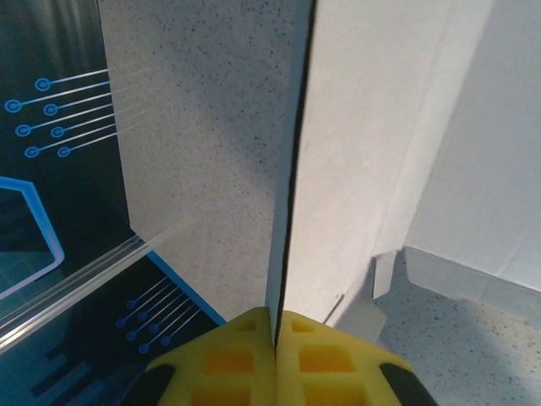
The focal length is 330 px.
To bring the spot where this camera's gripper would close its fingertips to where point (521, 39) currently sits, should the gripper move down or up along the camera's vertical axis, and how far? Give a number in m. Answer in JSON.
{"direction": "up", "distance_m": 0.123}

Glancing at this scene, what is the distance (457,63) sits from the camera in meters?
0.183

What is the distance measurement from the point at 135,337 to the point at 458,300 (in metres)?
0.605

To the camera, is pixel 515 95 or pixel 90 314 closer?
pixel 515 95

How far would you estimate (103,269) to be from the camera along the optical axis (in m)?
0.703

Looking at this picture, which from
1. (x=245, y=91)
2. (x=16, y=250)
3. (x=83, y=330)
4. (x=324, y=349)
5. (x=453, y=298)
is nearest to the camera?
(x=324, y=349)

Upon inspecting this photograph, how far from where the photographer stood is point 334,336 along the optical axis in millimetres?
75

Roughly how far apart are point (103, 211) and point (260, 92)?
0.467m

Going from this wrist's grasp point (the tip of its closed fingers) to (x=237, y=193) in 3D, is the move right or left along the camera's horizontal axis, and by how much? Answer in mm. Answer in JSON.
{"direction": "left", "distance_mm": 43}

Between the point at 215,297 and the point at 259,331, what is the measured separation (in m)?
0.570

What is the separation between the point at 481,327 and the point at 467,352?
0.039 meters

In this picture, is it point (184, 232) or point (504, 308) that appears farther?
point (184, 232)

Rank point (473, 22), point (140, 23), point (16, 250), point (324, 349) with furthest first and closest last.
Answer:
point (16, 250)
point (140, 23)
point (473, 22)
point (324, 349)

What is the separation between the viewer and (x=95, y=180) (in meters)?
0.570

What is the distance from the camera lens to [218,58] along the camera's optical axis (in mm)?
319

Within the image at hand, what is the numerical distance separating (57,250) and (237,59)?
517mm

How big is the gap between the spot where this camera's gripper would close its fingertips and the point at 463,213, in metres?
0.201

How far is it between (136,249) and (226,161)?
18.32 inches

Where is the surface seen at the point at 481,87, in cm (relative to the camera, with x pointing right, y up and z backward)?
(12.3, 7.0, -19.2)

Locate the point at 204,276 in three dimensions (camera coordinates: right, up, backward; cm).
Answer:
(-12.4, -12.8, -60.7)

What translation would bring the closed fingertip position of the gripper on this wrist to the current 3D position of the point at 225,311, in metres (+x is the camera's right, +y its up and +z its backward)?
(-0.089, -0.165, -0.533)

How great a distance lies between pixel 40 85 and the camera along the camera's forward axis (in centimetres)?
40.8

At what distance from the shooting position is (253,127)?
1.100ft

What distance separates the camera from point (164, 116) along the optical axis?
1.399 ft

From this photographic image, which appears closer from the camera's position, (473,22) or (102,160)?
(473,22)

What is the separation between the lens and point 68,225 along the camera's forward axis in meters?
0.586

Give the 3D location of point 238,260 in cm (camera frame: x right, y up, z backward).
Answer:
(-4.9, -8.1, -49.3)
